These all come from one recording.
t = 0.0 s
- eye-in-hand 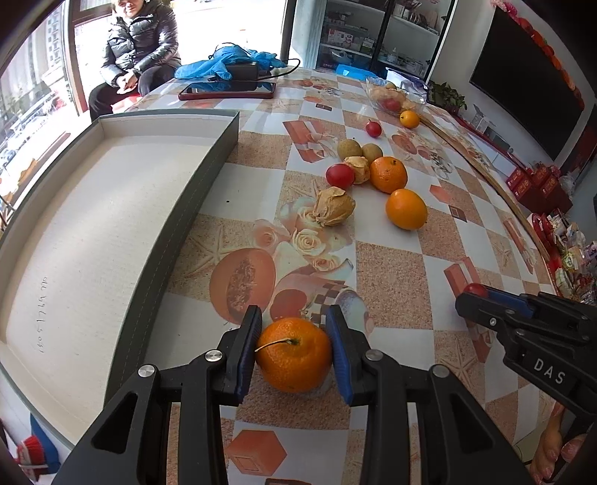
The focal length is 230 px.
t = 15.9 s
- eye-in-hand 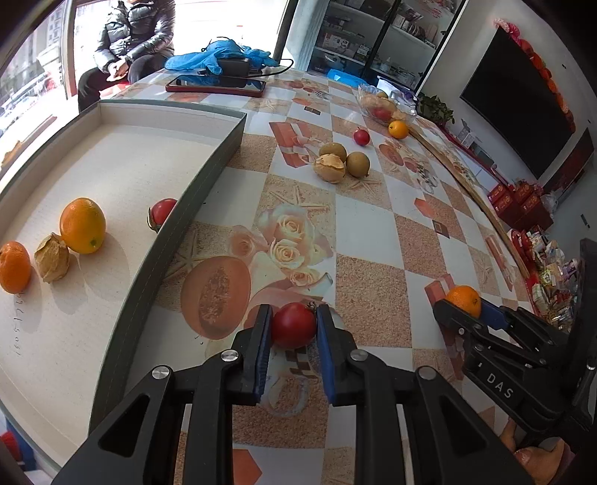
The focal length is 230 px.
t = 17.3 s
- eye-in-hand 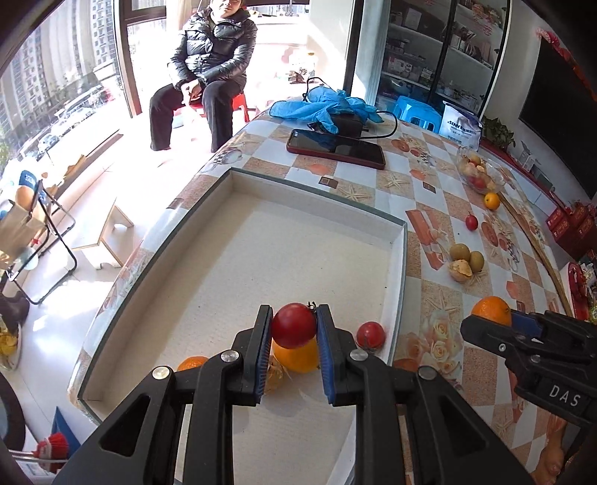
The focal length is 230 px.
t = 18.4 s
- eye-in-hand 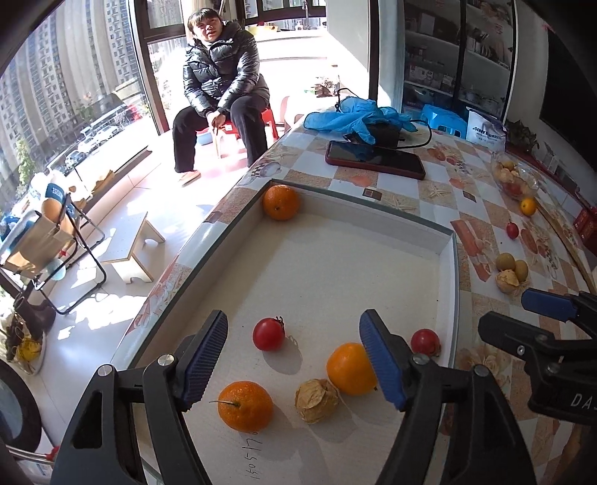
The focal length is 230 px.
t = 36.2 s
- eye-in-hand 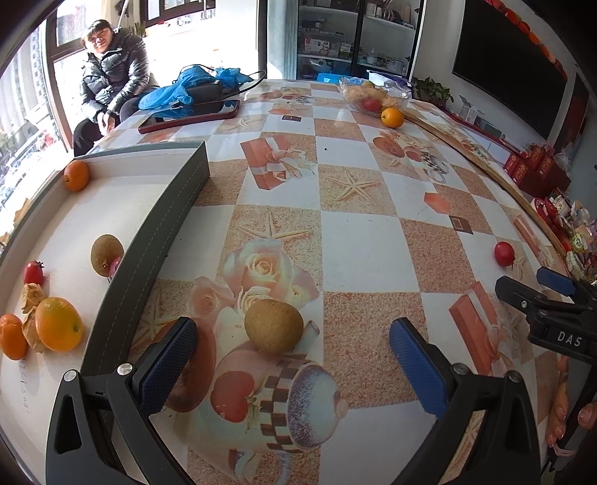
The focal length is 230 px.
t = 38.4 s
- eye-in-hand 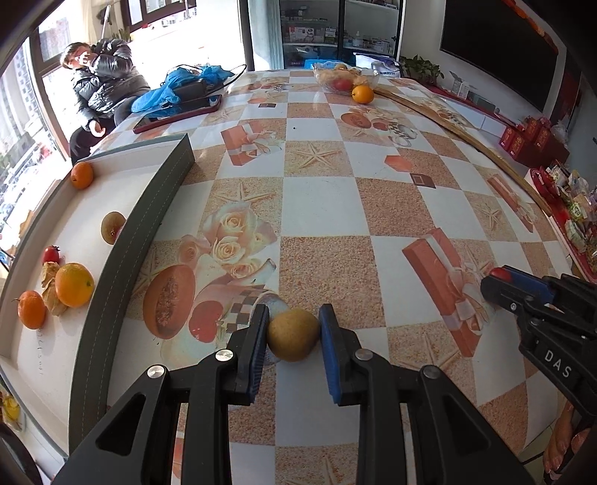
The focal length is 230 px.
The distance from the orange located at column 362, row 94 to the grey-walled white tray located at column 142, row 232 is 353 mm.
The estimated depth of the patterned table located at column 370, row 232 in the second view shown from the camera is 186 mm.
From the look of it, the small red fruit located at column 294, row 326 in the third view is 105 mm from the camera.
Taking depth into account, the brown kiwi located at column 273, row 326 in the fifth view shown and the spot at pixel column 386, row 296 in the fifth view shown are 72 mm apart.
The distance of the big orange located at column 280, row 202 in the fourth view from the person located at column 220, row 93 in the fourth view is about 1192 mm.
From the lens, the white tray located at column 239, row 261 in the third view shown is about 215 mm away.
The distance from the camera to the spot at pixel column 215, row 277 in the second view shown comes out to 132 mm.
